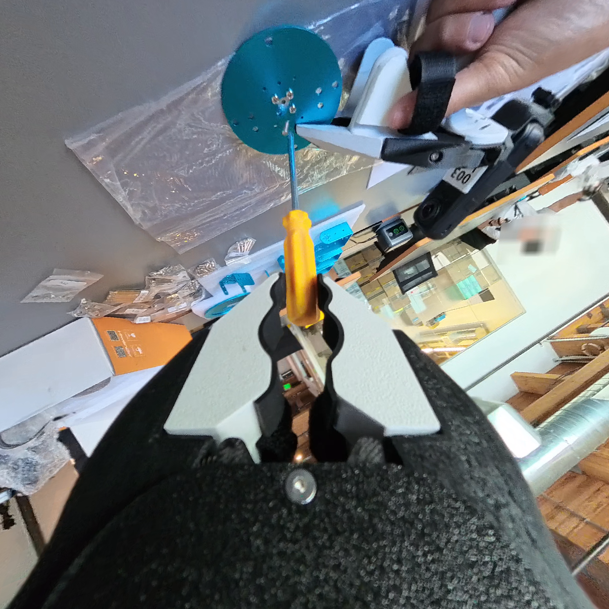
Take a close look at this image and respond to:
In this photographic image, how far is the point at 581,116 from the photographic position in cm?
71.8

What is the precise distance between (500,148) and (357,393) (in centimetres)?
23.0

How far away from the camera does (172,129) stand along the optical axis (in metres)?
0.170

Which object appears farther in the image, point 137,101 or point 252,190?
point 252,190

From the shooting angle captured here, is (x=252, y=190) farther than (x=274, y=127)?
Yes

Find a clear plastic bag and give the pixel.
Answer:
(168, 162)

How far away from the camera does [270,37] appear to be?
5.76 inches

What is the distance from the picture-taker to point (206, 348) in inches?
3.41

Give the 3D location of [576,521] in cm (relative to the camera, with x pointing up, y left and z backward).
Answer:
(-190.1, -239.3, -228.8)

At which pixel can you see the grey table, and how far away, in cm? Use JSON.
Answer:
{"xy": [77, 77], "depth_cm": 12.4}

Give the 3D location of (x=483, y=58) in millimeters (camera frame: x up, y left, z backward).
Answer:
(150, -109, -160)

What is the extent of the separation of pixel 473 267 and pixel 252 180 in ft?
18.531

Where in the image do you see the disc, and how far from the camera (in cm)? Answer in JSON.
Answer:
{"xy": [280, 81], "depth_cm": 16.9}

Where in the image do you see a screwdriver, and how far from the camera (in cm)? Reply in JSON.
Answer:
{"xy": [300, 263], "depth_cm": 14.2}

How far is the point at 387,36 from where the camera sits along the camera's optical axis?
18.5 cm

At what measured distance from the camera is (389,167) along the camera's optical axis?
380mm

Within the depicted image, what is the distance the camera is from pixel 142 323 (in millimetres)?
442

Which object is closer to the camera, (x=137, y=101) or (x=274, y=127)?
(x=137, y=101)

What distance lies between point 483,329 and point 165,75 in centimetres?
567.3

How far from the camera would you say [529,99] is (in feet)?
1.189

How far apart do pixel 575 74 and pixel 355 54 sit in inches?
16.68
